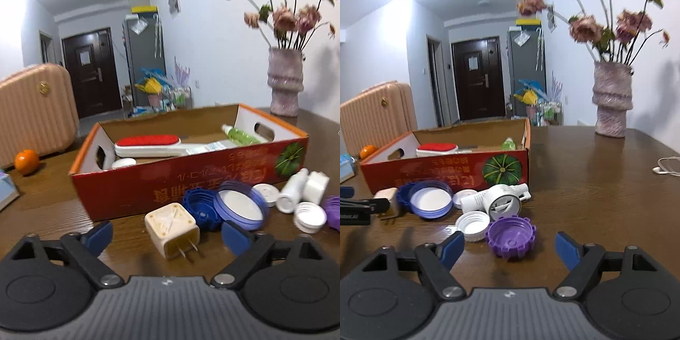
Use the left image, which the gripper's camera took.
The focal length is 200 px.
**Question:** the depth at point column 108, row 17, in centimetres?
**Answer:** 333.8

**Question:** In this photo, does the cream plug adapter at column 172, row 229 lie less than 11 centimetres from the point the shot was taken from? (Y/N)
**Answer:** N

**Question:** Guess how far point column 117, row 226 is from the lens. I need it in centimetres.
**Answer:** 22.4

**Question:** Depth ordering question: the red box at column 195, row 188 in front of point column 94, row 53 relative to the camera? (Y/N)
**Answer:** Y

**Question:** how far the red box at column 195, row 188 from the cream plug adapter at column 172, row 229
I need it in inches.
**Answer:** 2.9

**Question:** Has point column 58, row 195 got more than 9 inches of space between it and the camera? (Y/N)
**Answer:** Y

